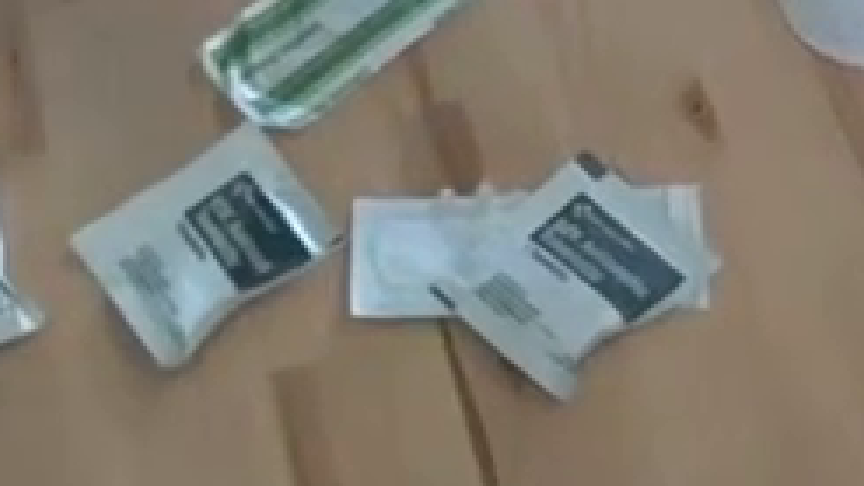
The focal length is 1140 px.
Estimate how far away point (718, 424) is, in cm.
27.8
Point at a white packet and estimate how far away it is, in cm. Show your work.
Position in the image: (222, 229)
Opposite edges: (119, 306), (295, 179)
Apparent size = √((295 − 119)² + (306 − 179)²) = 217 px
Real size ≈ 5.5 cm
Depth = focal length × real size / apparent size = 1140 × 5.5 / 217 = 28.9 cm
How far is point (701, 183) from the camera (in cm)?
30.2
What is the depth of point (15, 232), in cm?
29.6
